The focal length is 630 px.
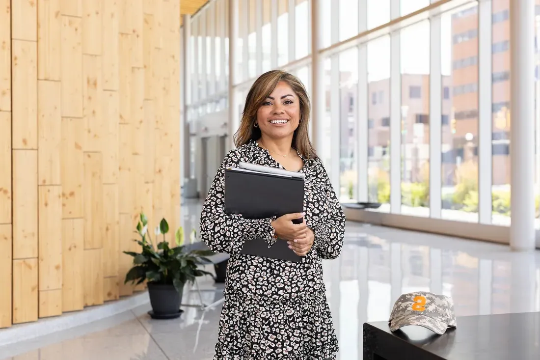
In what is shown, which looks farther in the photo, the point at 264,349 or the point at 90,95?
the point at 90,95

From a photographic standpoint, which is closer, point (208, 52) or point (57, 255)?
point (57, 255)

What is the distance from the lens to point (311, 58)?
60.6 ft

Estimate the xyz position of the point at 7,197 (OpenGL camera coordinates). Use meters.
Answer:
(-2.16, -0.15, -5.16)

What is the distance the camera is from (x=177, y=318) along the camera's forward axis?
6031 millimetres

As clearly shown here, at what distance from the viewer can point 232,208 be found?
7.58 feet

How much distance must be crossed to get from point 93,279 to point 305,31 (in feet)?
50.4

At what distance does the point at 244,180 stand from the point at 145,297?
189 inches

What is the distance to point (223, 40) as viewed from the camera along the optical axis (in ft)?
92.7

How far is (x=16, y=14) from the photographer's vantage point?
17.0 feet

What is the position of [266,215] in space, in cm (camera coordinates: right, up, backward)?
(-1, -13, -233)

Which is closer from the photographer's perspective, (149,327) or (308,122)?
(308,122)

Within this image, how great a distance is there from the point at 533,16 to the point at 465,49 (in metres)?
2.69

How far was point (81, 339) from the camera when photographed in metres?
5.29

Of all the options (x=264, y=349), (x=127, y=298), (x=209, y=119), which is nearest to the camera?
(x=264, y=349)

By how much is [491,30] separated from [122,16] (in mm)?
8767

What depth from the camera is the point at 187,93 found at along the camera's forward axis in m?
33.2

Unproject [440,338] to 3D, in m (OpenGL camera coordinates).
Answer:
(0.50, -0.46, -1.83)

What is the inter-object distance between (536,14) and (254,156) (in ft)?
34.5

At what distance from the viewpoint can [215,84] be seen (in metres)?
29.0

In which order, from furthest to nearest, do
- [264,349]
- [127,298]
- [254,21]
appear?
[254,21]
[127,298]
[264,349]

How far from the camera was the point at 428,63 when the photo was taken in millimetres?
14727

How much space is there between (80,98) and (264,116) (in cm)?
377
